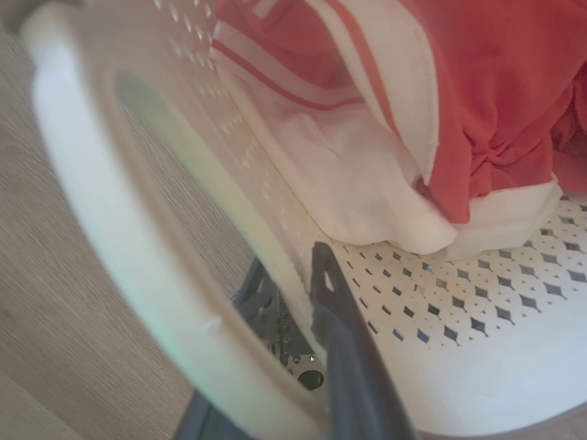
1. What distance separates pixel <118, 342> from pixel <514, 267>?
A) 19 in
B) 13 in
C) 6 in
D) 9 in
A
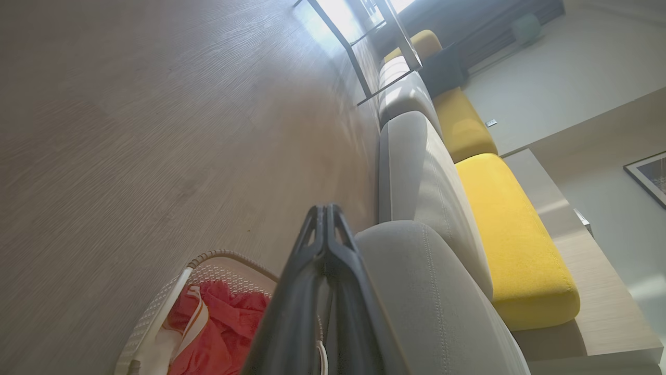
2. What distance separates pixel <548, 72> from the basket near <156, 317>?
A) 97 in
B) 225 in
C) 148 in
C
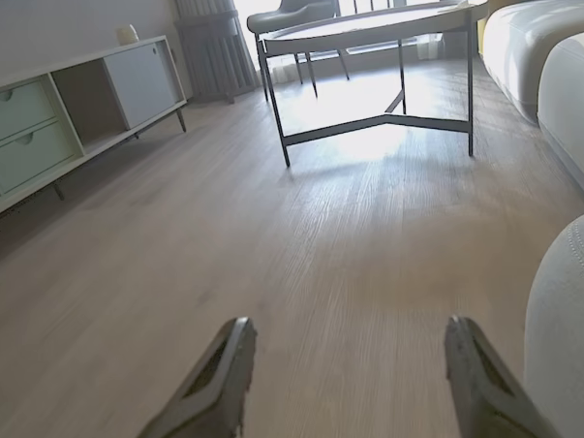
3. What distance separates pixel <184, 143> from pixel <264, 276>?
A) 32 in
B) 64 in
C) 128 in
B
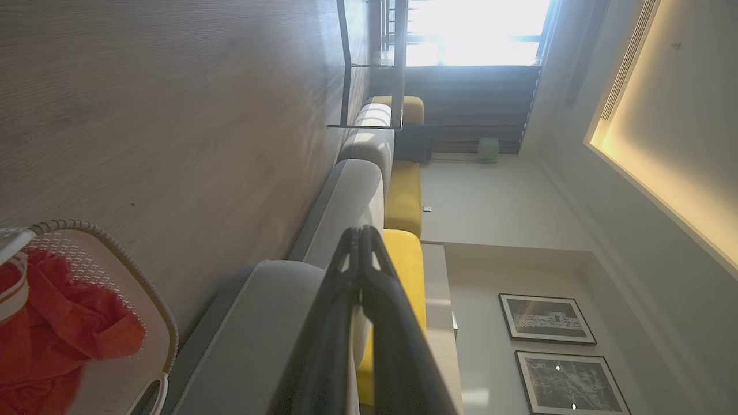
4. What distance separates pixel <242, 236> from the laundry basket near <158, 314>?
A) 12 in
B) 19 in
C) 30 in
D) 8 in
B
